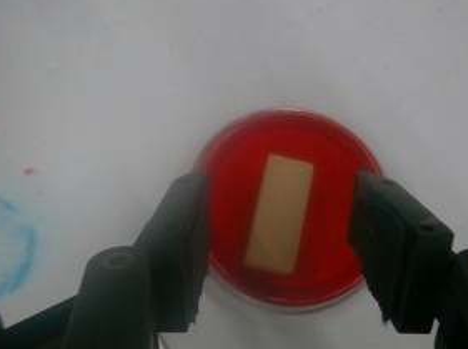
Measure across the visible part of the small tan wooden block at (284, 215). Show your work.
Real span ~ 1.5 cm
Edges: (257, 210), (304, 220)
Apparent span = sqrt((304 - 257)**2 + (220 - 210)**2) = 48 px
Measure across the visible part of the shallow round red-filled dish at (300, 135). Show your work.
Real span ~ 7.5 cm
Edges: (264, 301), (299, 111)
Apparent span = sqrt((299 - 264)**2 + (301 - 111)**2) = 193 px
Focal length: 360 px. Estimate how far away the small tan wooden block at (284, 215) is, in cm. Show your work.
Distance from the camera = focal length * real span / apparent span = 360 * 1.5 / 48 = 11.2 cm
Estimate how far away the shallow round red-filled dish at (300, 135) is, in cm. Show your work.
Distance from the camera = focal length * real span / apparent span = 360 * 7.5 / 193 = 14.0 cm
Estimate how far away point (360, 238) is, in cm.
9.5
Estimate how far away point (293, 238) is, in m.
0.111
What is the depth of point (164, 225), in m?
0.078
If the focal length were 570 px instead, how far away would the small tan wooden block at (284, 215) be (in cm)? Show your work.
Distance from the camera = focal length * real span / apparent span = 570 * 1.5 / 48 = 17.8 cm
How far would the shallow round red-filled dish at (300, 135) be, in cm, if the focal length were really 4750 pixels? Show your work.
Distance from the camera = focal length * real span / apparent span = 4750 * 7.5 / 193 = 184.6 cm
